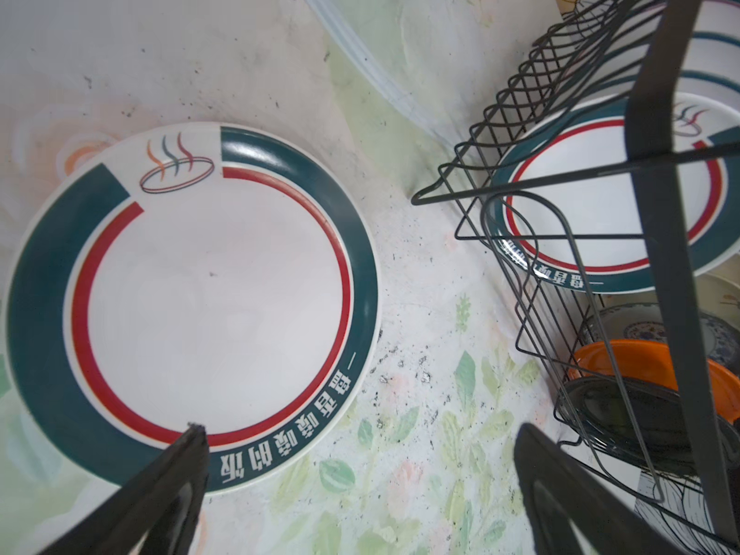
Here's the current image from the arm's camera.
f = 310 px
the surface at (13, 43) camera depth: 12.5 centimetres
the surface at (164, 218) distance to camera: 15.4 centimetres
greater camera distance (the surface at (427, 523), the surface at (66, 526)): The surface at (427, 523)
the surface at (236, 415) camera depth: 17.8 centimetres
3D distance between the surface at (73, 100) and the surface at (236, 415): 16.5 centimetres
the surface at (73, 100) distance from viewpoint: 13.7 centimetres
estimated depth of the surface at (296, 122): 19.8 centimetres
the surface at (164, 218) to the surface at (66, 526) dist: 14.0 centimetres
